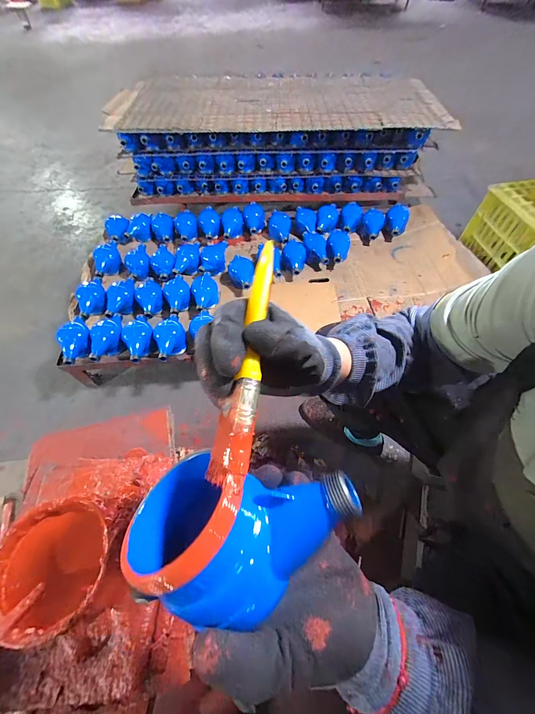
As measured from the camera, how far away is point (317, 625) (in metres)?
0.18

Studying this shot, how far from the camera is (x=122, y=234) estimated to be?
1167mm

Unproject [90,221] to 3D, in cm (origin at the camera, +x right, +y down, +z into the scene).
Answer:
(-100.6, -77.0, 165.5)

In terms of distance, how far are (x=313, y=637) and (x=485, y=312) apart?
0.966 feet

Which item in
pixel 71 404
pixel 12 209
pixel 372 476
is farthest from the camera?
pixel 12 209

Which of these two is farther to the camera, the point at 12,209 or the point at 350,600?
the point at 12,209

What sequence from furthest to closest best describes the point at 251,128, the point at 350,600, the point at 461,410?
the point at 251,128
the point at 461,410
the point at 350,600

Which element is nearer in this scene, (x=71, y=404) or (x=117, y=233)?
(x=71, y=404)

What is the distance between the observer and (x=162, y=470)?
0.48 m

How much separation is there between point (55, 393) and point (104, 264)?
495mm

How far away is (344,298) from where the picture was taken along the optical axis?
1.02m

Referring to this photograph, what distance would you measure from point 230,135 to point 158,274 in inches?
25.89

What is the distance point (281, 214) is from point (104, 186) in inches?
50.99

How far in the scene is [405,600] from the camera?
9.65 inches

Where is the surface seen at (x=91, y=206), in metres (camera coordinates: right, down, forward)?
(-1.044, -0.893, 1.720)

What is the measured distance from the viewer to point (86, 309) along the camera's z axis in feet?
3.18

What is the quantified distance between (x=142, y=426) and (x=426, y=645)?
0.54 m

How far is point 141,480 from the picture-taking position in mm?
455

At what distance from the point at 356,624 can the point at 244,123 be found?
1492 millimetres

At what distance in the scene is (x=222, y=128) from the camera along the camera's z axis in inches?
45.04

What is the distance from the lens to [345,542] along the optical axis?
71.6 centimetres

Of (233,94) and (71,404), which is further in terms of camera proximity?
(233,94)

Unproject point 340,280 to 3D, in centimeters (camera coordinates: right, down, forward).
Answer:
(27.0, -28.5, 107.8)
